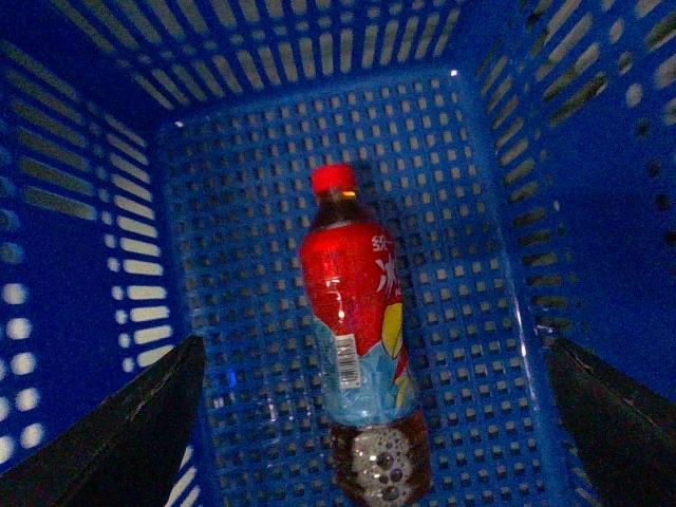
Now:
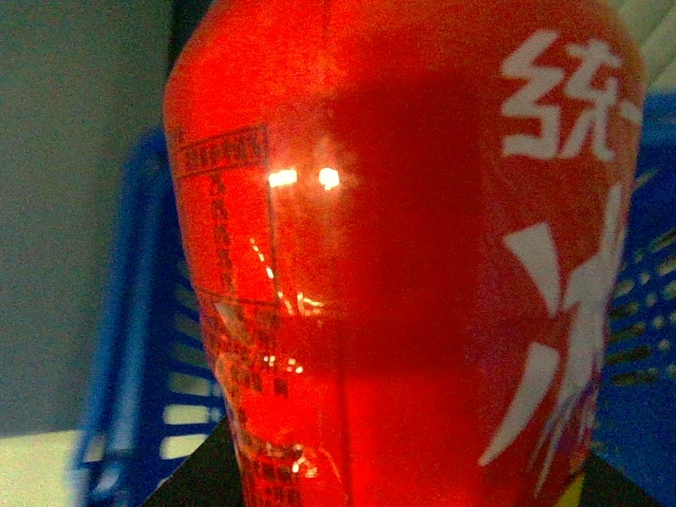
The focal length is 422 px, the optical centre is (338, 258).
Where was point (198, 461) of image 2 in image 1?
on the gripper
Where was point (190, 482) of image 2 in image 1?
on the gripper
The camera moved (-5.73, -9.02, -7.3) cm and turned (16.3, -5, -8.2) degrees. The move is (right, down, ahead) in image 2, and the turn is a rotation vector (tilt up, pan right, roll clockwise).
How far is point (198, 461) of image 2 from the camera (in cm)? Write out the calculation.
Match in image 1: it moves with the camera, so can't triangulate
Depth ~ 7.5 cm
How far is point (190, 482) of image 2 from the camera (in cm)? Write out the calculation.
Match in image 1: it moves with the camera, so can't triangulate
Depth ~ 7.0 cm
